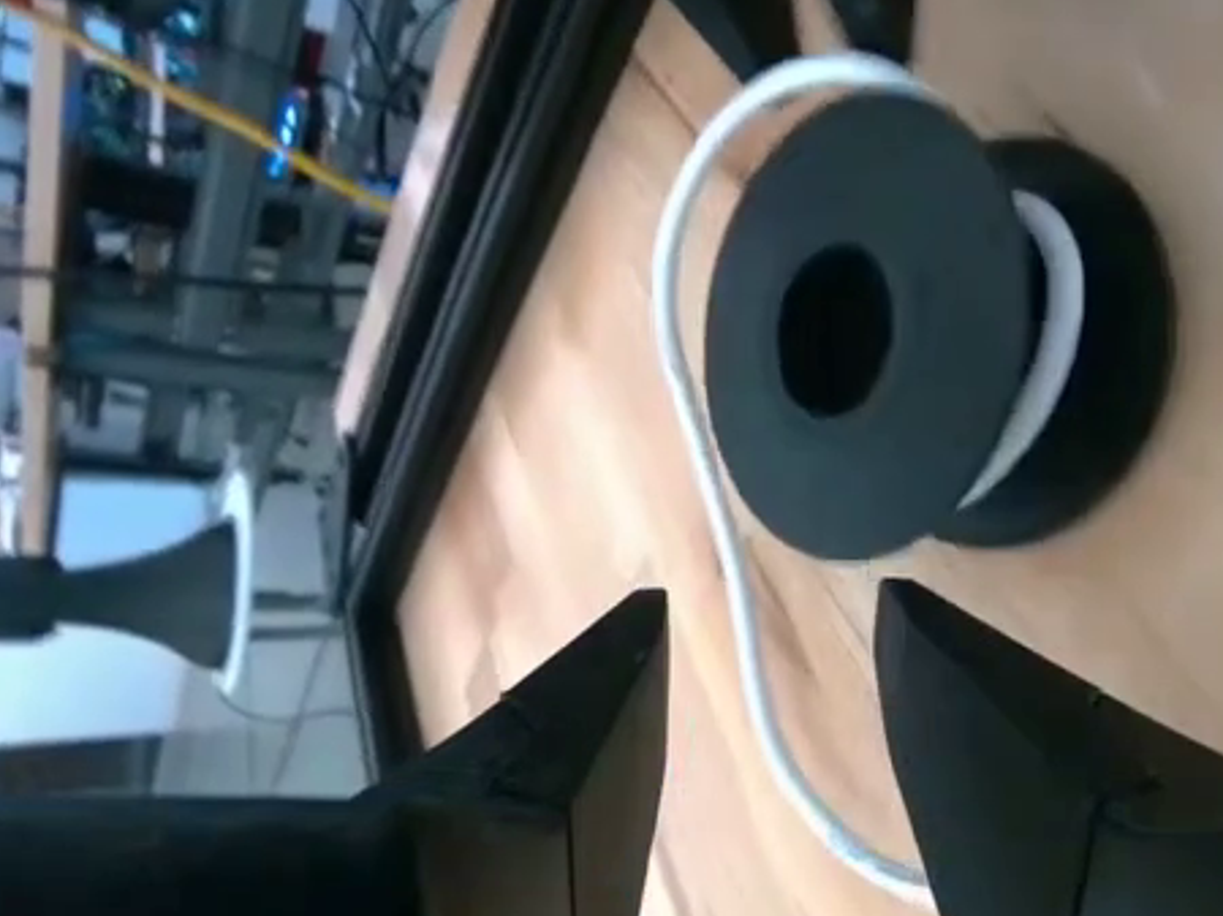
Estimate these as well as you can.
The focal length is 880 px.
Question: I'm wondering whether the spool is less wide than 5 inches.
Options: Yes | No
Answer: Yes

